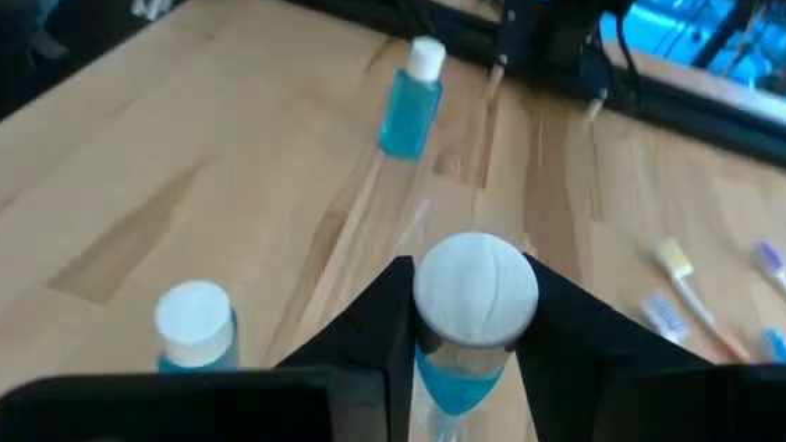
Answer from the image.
How long would the white-capped blue bottle near (417, 91) be if I held it up to a ruler? 90mm
width check, the white-capped blue bottle near (417, 91) vs 20mm: is it wider
True or false? True
Which one's nearer, the toothbrush near (772, 265) or the white-capped blue bottle near (417, 91)? The white-capped blue bottle
